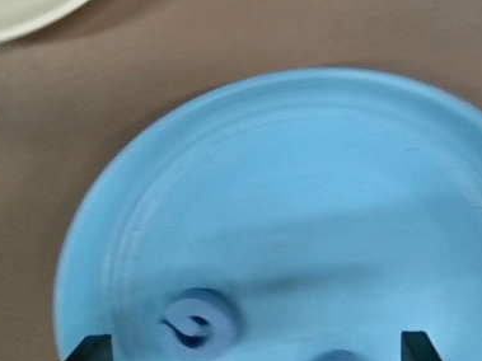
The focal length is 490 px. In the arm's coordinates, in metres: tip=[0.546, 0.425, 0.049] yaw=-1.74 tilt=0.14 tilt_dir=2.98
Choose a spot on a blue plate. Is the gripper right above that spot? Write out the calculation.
Blue plate: pixel (351, 205)
Where the gripper would land: (262, 281)
Gap right in the picture ≈ 0.036 m
Gap up in the picture ≈ 0.033 m
Picture right, in the arm's axes = (cos(yaw), sin(yaw)) = (cos(-1.74), sin(-1.74)) = (-0.168, -0.986)
Picture up, in the arm's axes = (-sin(yaw), cos(yaw)) = (0.986, -0.168)
Move = gap right × picture right + gap up × picture up = 0.036 × (-0.168, -0.986) + 0.033 × (0.986, -0.168) = (0.026, -0.041) m
Goal = tip + move = (0.546, 0.425) + (0.026, -0.041) = (0.572, 0.384) m
Length of the move = √(0.026² + (-0.041)²) = 0.049 m
Lined up (within 0.02 m)? 0.049 ≥ 0.02, so no
